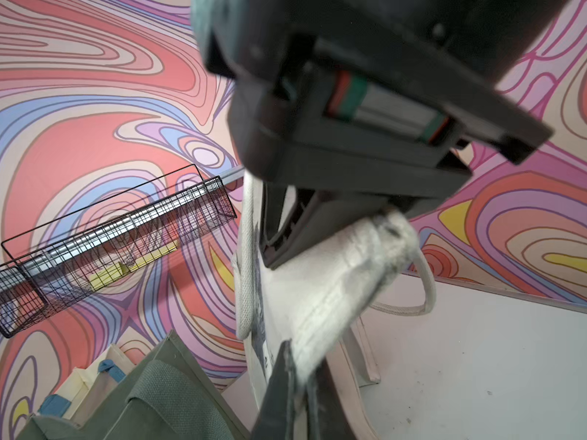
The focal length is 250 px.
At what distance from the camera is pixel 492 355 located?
0.417 meters

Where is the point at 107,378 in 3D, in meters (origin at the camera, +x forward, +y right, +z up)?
(0.455, -0.337, -0.268)

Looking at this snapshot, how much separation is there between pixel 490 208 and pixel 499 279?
18.0cm

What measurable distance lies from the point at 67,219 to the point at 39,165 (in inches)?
4.42

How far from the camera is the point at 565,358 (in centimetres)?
36.6

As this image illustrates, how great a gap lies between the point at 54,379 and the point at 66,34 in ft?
2.245

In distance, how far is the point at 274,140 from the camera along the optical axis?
0.050 meters

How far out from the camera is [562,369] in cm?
35.6

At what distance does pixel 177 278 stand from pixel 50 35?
1.855 ft

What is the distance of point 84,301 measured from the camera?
21.30 inches

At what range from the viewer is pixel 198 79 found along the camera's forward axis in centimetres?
65.6

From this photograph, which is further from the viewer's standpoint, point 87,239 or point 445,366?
point 87,239

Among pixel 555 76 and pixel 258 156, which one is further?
pixel 555 76

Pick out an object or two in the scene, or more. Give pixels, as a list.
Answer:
- cloth (329, 289)

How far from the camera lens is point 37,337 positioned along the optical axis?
1.653ft

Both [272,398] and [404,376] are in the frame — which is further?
[404,376]

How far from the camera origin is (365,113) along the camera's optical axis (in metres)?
0.048

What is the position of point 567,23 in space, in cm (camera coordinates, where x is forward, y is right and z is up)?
(32.8, 38.0, 25.5)
